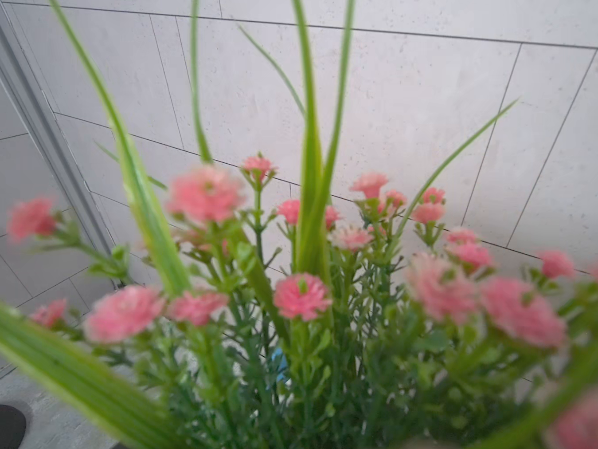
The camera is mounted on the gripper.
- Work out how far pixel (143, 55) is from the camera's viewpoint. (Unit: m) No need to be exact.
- 0.34 m
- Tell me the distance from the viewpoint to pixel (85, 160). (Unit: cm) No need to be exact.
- 54 cm
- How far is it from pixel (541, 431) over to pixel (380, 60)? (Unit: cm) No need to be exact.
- 21 cm
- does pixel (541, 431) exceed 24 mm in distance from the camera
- Yes
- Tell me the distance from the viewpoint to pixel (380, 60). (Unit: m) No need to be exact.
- 0.21 m
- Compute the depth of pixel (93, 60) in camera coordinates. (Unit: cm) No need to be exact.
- 40 cm
